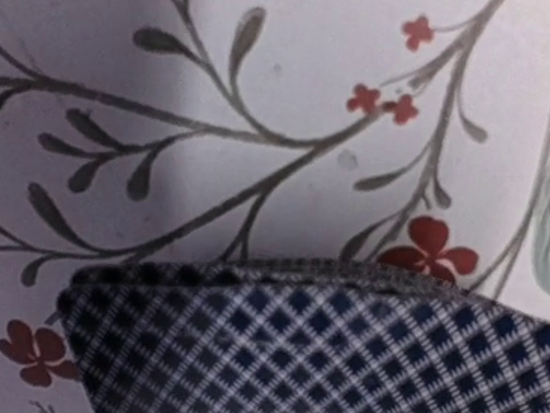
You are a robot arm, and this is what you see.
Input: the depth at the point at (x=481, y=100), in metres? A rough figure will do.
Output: 0.06 metres, roughly.
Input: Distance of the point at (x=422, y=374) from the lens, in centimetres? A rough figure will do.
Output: Around 6 centimetres.
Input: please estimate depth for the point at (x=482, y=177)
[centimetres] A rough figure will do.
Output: The point at (x=482, y=177) sits about 7 centimetres away.
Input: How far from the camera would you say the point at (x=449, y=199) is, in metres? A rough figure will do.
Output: Maybe 0.07 metres.
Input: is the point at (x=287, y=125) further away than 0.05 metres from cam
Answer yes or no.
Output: Yes.
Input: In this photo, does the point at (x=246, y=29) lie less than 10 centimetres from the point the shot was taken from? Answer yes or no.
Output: Yes.
